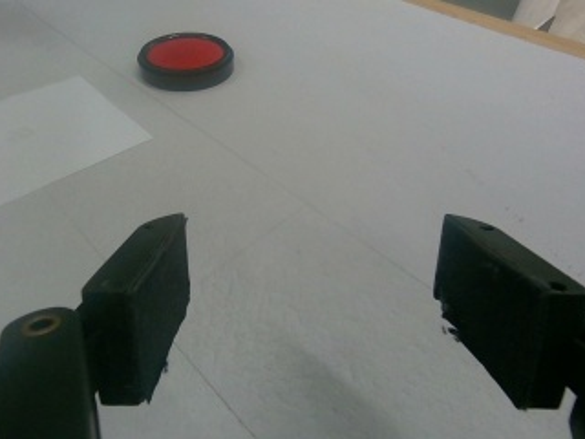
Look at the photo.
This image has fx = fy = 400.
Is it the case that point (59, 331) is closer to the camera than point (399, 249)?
yes
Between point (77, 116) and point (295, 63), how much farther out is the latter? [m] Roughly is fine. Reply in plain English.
0.06 meters.
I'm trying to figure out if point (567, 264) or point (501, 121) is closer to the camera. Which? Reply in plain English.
Pretty sure it's point (567, 264).
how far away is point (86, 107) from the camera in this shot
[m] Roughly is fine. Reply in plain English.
Looks like 0.25 meters.
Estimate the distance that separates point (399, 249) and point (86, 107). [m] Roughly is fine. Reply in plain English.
I'd say 0.22 meters.
